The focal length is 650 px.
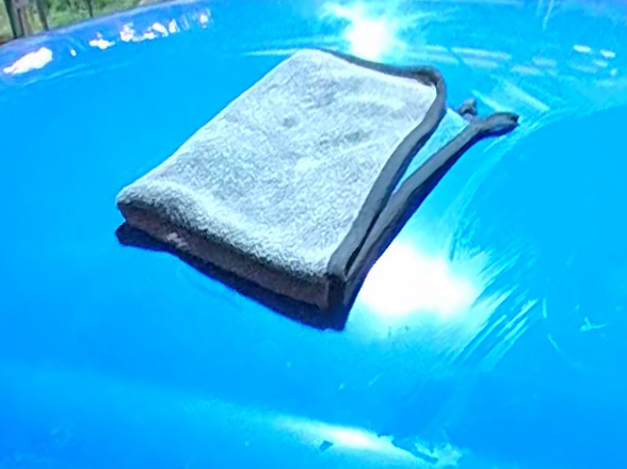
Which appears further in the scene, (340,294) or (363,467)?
(340,294)

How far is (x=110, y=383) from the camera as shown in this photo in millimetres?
344

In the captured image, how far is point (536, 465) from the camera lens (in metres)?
0.292

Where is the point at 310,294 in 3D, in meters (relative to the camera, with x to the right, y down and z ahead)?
(-0.001, 0.030, 0.327)

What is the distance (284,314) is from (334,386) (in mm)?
45

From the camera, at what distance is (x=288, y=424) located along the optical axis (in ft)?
1.009

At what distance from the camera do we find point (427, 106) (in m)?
0.409

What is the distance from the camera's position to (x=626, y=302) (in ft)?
1.062

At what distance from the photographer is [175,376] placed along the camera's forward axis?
0.333 metres

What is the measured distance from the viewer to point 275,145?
1.285ft

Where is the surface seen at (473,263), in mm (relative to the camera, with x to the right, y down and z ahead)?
(84, 15, 344)

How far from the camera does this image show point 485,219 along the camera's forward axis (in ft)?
1.193

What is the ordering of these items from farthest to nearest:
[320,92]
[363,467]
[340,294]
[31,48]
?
[31,48] → [320,92] → [340,294] → [363,467]

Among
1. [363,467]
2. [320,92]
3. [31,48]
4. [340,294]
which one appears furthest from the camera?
[31,48]

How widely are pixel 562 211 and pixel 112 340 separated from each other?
26.0cm

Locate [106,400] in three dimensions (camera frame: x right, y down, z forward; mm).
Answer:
(-107, 86, 338)

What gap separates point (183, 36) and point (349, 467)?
593 mm

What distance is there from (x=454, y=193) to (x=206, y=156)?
0.482 ft

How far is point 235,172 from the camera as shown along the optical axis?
14.91 inches

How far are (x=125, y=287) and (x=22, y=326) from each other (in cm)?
6.9

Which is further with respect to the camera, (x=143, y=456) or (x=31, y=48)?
(x=31, y=48)

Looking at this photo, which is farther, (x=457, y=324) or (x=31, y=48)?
(x=31, y=48)

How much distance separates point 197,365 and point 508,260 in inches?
6.70
